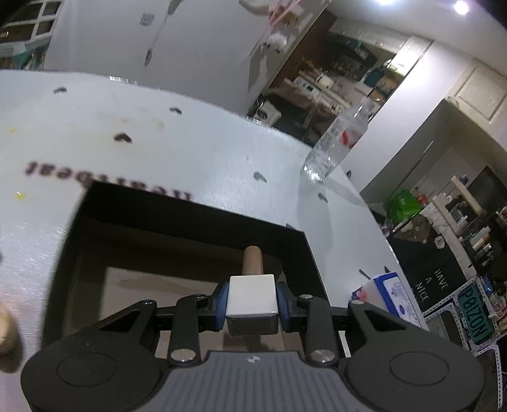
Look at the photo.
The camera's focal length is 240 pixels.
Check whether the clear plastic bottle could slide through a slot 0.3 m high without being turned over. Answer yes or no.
Yes.
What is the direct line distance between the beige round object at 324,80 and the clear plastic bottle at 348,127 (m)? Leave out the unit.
2.445
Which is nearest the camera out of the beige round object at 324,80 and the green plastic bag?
green plastic bag
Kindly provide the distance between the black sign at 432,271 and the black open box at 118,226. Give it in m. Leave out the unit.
1.585
